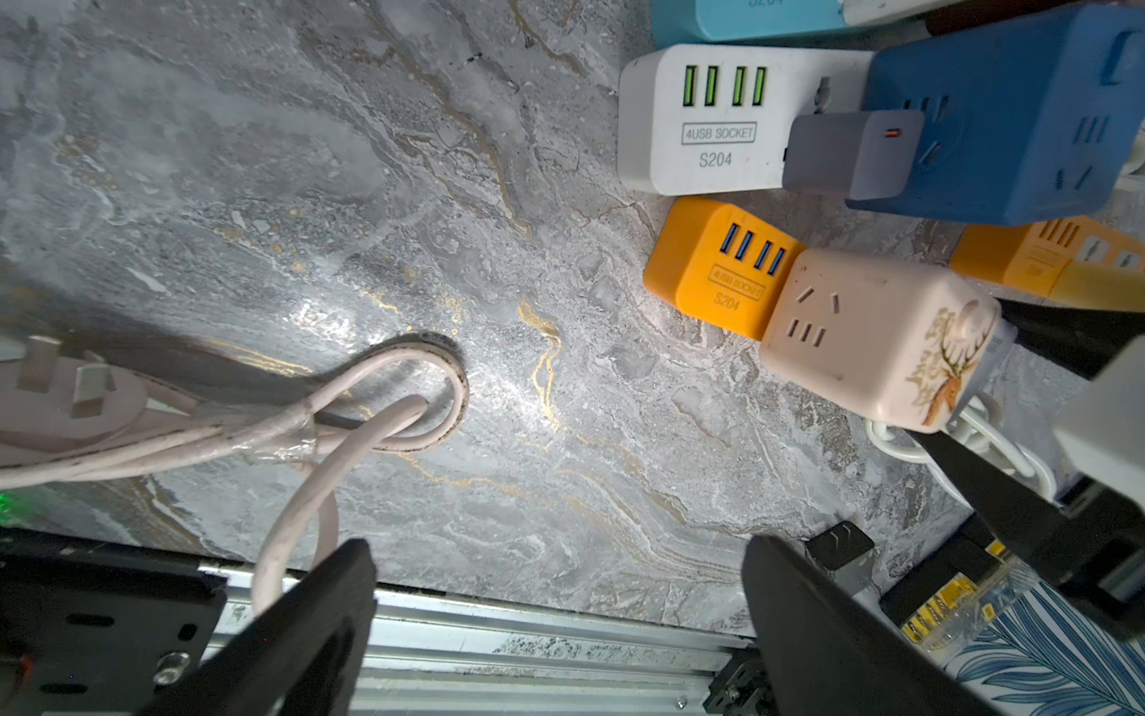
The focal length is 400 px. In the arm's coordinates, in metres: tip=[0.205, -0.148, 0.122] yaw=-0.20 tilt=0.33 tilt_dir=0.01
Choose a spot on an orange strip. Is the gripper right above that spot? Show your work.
Orange strip: pixel (713, 267)
Going straight down, the gripper lands at: (489, 356)
Error right in the picture ≈ 0.098 m
Error up in the picture ≈ 0.041 m
Picture right, in the arm's axes = (cos(yaw), sin(yaw)) = (cos(-0.20), sin(-0.20)) = (0.980, -0.199)
Picture up, in the arm's axes = (-sin(yaw), cos(yaw)) = (0.199, 0.980)
Move = error right × picture right + error up × picture up = 0.098 × (0.980, -0.199) + 0.041 × (0.199, 0.980) = (0.104, 0.021) m
Target = tip + move = (0.205, -0.148) + (0.104, 0.021) = (0.309, -0.127) m
Distance to move = √(0.104² + 0.021²) = 0.106 m
Lined up (within 0.02 m)? 0.106 ≥ 0.02, so no
